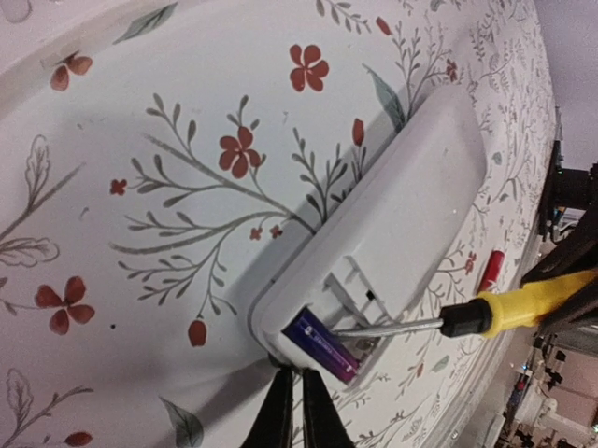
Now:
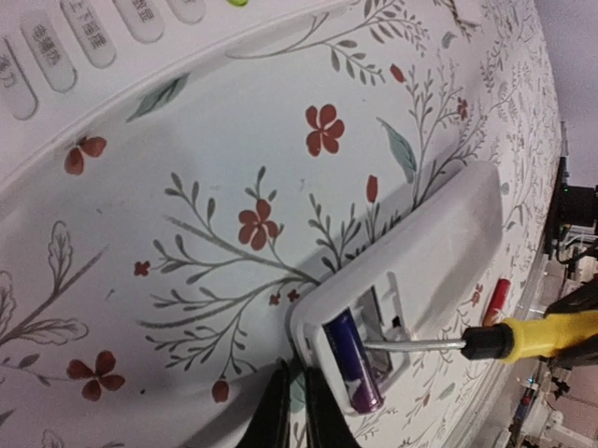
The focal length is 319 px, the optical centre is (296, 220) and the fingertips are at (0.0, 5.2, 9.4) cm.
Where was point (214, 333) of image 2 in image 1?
[191, 265]
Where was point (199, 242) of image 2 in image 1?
[178, 163]
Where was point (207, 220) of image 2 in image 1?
[188, 143]
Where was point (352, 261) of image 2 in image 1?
[339, 206]
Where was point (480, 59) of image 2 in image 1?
[470, 27]
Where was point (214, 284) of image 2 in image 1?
[192, 209]
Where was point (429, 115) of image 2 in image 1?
[416, 70]
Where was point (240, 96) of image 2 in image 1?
[226, 28]
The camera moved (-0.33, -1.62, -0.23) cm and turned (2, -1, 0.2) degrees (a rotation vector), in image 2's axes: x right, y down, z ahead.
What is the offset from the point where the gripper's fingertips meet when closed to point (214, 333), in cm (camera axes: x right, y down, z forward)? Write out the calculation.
Match in image 1: (191, 265)
Lens distortion: too large to triangulate
Depth ≈ 8.0 cm
Right of the camera ≈ -2.2 cm
Down from the camera ≈ 3.0 cm
Offset = (right, down, depth) − fingertips = (-2.2, 3.0, 8.0) − (0.0, 5.2, 9.4) = (-2.2, -2.2, -1.4) cm
Is that point where the fingertips would close? no
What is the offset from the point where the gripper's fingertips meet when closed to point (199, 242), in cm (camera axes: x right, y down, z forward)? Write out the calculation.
Match in image 1: (178, 163)
Lens distortion: small
Corrected for the turn = (178, 163) rotated by (-2, 1, -0.2) degrees = (185, 175)
Disparity in y = 175 − 242 = -67 px
Pixels from centre = 175 − 220 = -45 px
Depth = (focal length × move down − pixels from centre × move ahead) ÷ disparity = (319 × (-1.62) − (-45) × (-0.23)) ÷ (-67) = (-516.78 − 10.35) ÷ (-67) = -527.13 ÷ (-67) = 7.9 cm
Right of the camera = (x − centre x) × depth ÷ focal length = (199 − 296) × 7.9 ÷ 319 = -2.4 cm
Down from the camera = (y − centre y) × depth ÷ focal length = (242 − 220) × 7.9 ÷ 319 = 0.5 cm
Offset = (right, down, depth) − fingertips = (-2.4, 0.5, 7.9) − (0.0, 5.2, 9.4) = (-2.4, -4.7, -1.5) cm
Is that point where the fingertips would close? no
